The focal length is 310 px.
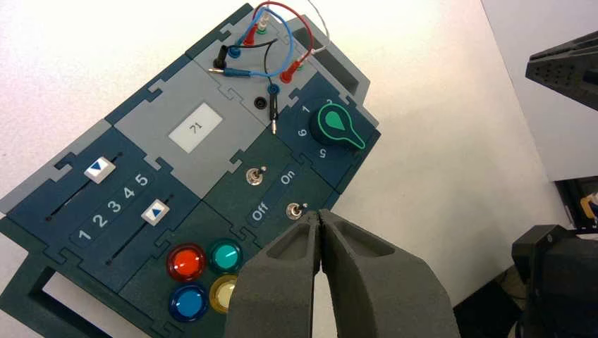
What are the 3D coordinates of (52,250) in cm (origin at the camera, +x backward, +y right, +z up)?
(-23.2, -18.8, -6.2)

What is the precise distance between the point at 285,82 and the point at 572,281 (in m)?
0.419

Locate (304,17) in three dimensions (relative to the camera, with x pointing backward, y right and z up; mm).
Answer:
(-369, 9, 186)

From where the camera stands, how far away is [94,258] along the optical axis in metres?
0.242

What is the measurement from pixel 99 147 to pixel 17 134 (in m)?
0.119

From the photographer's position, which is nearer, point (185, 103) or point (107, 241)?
point (107, 241)

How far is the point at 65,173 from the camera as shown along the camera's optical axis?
24.4 centimetres

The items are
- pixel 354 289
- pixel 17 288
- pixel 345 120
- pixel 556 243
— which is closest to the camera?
pixel 354 289

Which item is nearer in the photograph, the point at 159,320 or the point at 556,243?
the point at 159,320

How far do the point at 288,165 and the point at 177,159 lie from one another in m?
0.110

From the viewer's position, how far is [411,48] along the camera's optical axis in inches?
21.83

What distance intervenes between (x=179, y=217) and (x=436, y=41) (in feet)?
1.863

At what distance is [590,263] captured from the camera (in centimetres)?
36.1

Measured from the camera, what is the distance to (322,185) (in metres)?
0.334

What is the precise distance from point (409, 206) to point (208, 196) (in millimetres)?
328

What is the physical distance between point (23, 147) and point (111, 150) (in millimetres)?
120

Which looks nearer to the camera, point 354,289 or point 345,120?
point 354,289

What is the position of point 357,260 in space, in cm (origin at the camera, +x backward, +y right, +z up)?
(-8.5, 1.7, -2.5)

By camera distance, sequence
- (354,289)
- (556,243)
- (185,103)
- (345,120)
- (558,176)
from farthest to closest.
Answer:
(558,176), (556,243), (345,120), (185,103), (354,289)

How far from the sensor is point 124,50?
1.151 feet

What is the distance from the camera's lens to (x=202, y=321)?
10.37 inches

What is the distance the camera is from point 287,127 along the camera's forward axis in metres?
0.332

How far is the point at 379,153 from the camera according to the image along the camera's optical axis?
47.9 cm
